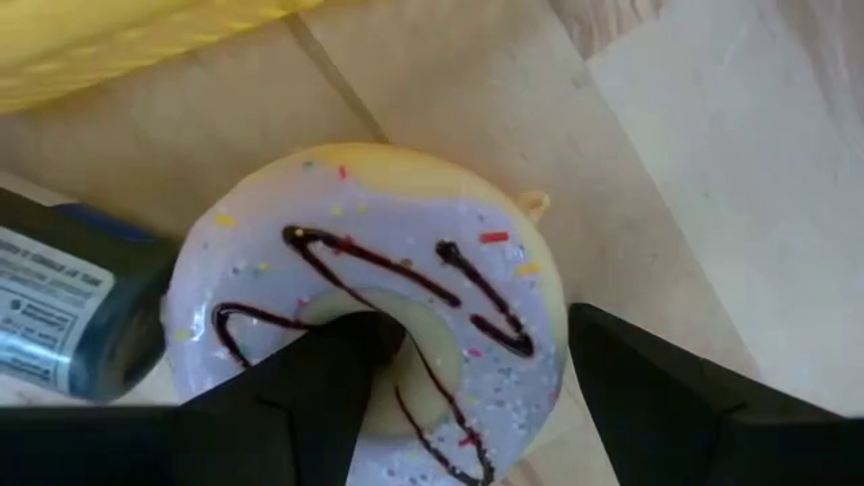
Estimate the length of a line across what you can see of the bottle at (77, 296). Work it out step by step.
Physical size ≈ 3.4 cm
Edge pixels: (63, 395), (91, 209)
Size in the image = √((91 − 63)² + (395 − 209)²) = 188 px
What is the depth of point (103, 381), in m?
0.082
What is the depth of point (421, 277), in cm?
8.0
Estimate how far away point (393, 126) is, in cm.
9.7
